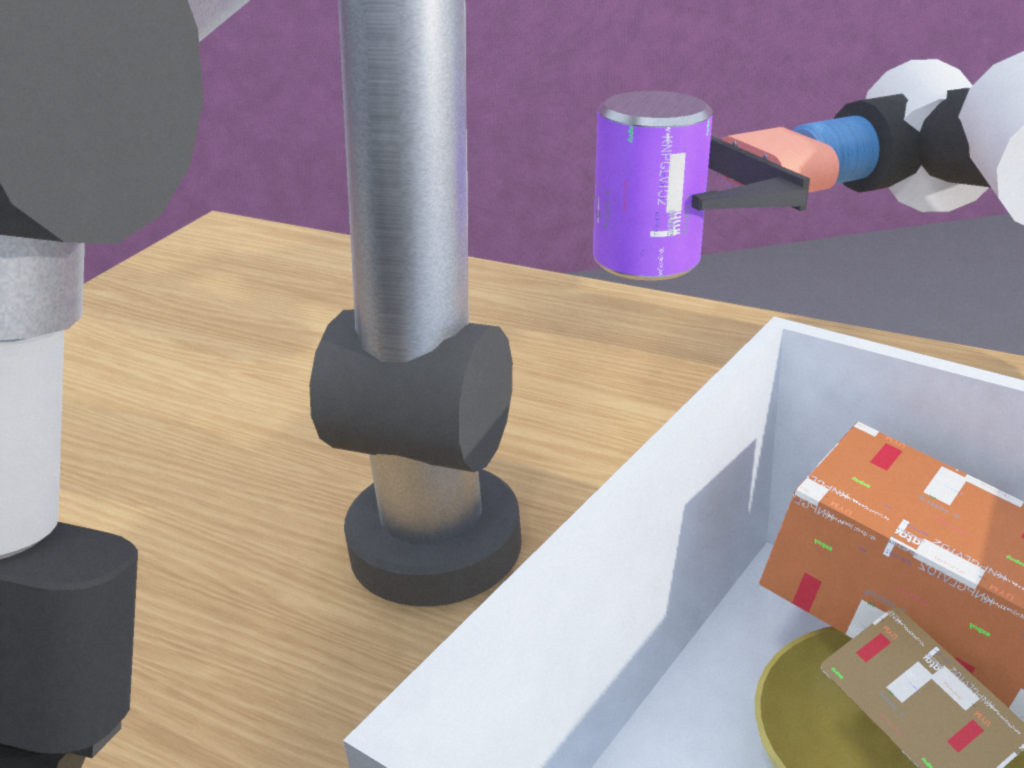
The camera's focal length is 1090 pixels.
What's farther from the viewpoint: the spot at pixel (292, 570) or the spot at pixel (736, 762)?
the spot at pixel (292, 570)

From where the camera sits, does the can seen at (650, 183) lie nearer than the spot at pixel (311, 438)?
yes

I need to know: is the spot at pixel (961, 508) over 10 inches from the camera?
yes

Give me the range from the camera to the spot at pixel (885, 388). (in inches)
24.9 inches

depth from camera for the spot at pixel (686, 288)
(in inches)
117.2 inches

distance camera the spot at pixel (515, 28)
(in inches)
107.2 inches

